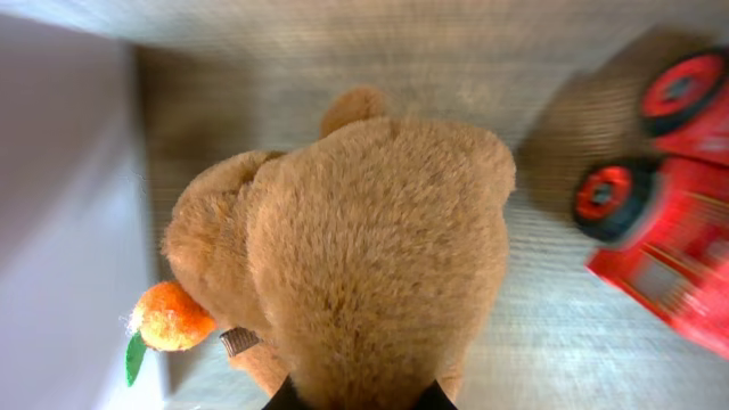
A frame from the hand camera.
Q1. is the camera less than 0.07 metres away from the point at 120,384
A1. no

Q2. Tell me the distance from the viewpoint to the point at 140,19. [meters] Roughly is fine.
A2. 0.15

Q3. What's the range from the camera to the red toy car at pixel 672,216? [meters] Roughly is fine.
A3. 0.12

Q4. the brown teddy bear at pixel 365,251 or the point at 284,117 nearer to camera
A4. brown teddy bear at pixel 365,251

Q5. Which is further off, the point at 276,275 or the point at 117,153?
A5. point at 117,153

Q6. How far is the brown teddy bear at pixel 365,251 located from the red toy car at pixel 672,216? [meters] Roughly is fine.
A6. 0.11

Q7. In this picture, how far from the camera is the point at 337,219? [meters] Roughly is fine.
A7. 0.07

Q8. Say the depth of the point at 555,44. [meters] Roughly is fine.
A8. 0.14

